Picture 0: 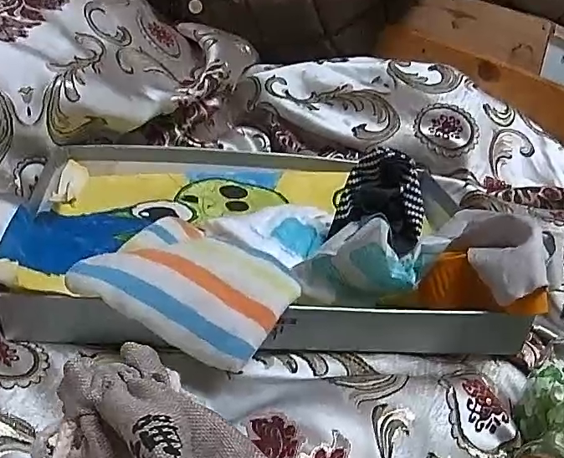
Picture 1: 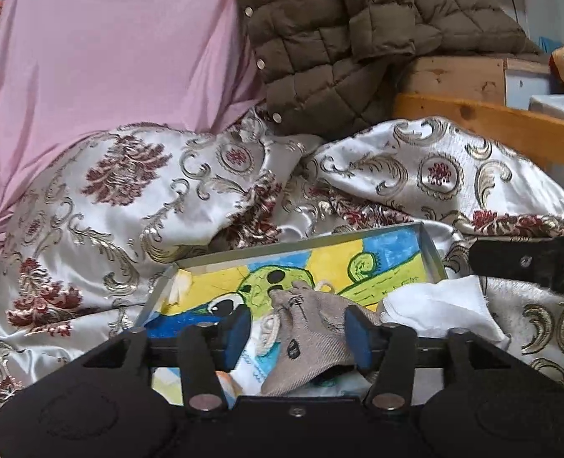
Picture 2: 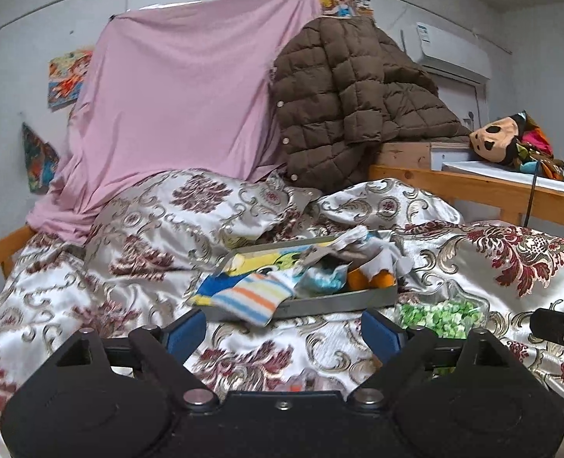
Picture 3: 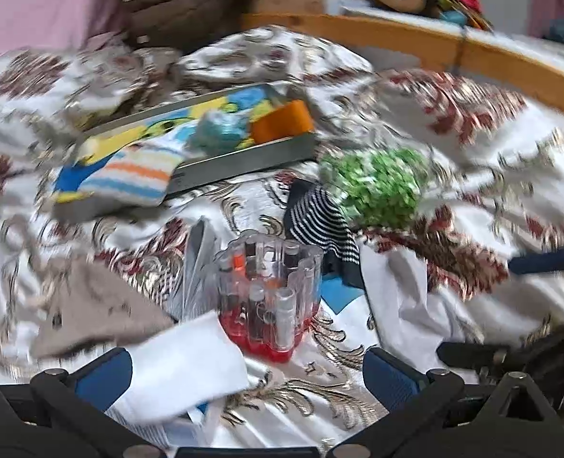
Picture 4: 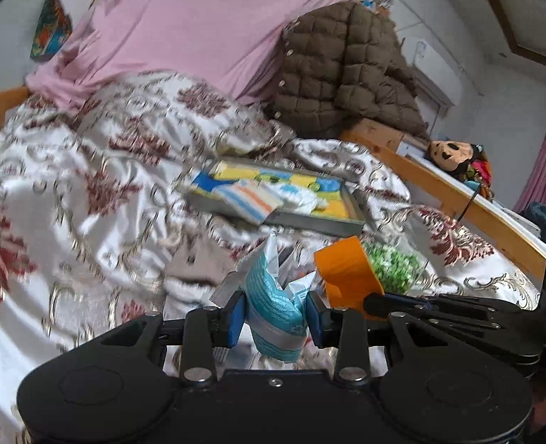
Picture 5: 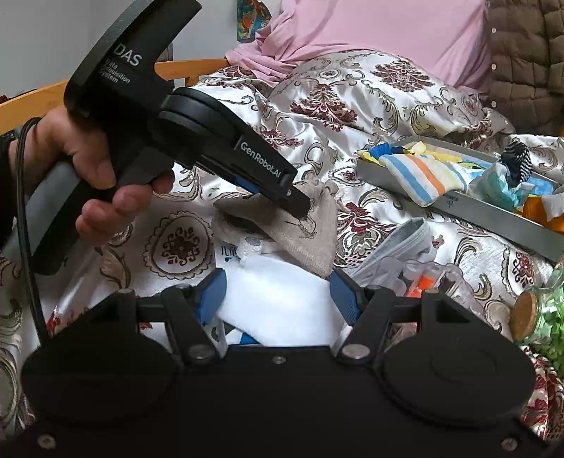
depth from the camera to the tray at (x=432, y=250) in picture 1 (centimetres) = 30.8
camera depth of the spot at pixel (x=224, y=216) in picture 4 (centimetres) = 51.3
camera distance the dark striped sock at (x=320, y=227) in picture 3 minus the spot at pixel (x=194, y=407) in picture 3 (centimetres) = 16.0
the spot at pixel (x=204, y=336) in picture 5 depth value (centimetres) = 6.2
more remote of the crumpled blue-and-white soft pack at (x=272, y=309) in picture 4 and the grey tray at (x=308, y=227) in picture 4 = grey tray
